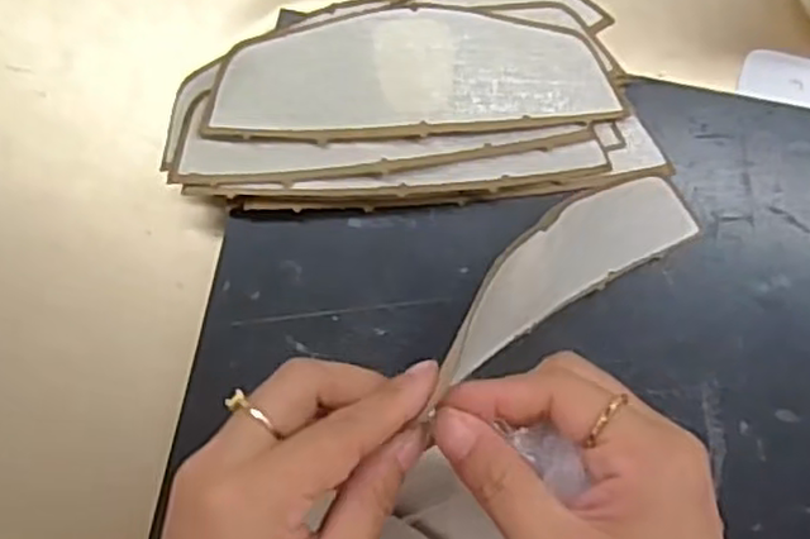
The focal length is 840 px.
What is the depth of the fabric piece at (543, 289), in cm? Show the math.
Endpoints: (439, 371), (689, 211)
True span: about 11.8 cm
Span in pixels = sqrt((689 - 439)^2 + (371 - 211)^2) = 297 px
Depth = focal length * true span / span in pixels = 840 * 11.8 / 297 = 33.4 cm
